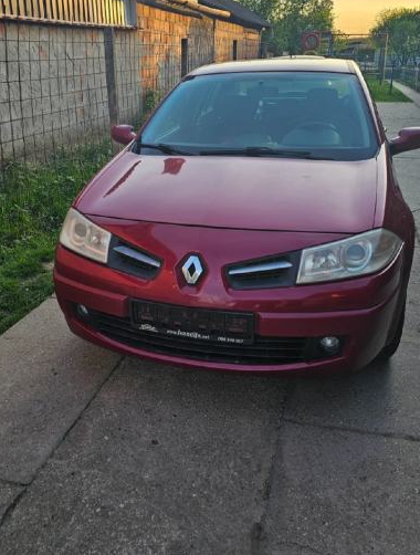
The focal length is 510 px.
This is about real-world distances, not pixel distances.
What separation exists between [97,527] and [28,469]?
436mm

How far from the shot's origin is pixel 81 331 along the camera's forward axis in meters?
2.53

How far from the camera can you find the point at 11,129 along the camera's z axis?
230 inches

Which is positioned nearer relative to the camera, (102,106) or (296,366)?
(296,366)

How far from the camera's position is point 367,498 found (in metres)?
2.06

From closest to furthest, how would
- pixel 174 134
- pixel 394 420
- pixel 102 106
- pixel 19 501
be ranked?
pixel 19 501, pixel 394 420, pixel 174 134, pixel 102 106

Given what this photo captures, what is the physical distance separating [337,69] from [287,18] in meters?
52.6

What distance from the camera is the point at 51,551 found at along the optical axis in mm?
1797

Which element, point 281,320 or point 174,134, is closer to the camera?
point 281,320

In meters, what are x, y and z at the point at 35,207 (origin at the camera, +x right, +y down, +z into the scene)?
(-1.77, -0.71, 5.05)

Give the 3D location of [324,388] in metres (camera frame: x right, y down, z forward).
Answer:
(0.58, 0.56, 2.68)

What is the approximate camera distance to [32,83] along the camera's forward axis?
6169 millimetres

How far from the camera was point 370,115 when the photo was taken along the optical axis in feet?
10.6

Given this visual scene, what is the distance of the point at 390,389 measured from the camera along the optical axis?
2.70 metres

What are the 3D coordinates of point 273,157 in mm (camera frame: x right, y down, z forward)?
(363, -689, 2907)

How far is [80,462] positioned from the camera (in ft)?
7.15

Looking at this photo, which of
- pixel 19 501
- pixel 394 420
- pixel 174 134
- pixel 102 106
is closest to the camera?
pixel 19 501

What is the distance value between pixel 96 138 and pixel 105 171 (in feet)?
17.0

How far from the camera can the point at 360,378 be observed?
2768 millimetres

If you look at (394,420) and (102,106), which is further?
(102,106)

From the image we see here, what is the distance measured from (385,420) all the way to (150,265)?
51.5 inches

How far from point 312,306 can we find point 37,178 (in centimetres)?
441

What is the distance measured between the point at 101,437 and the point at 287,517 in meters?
0.87
